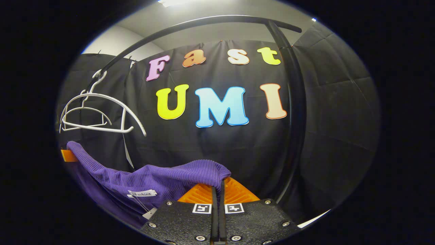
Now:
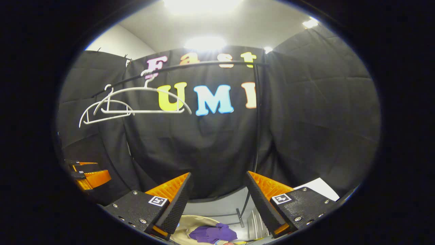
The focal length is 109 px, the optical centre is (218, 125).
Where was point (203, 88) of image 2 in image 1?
[207, 91]
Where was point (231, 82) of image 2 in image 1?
[246, 83]
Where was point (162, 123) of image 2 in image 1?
[158, 133]
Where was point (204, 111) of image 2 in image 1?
[207, 121]
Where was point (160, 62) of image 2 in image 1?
[162, 61]
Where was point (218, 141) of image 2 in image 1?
[224, 162]
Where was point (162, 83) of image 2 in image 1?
[162, 85]
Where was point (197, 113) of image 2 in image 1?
[198, 124]
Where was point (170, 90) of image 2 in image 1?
[169, 94]
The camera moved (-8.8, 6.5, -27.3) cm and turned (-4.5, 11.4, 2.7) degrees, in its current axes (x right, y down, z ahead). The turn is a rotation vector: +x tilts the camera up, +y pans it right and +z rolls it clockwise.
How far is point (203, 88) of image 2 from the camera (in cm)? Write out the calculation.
In image 1: (207, 91)
Lens distortion: too large to triangulate
Depth ~ 98.2 cm
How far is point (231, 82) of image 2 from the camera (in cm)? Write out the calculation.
In image 1: (246, 83)
Lens distortion: too large to triangulate
Depth ~ 100.5 cm
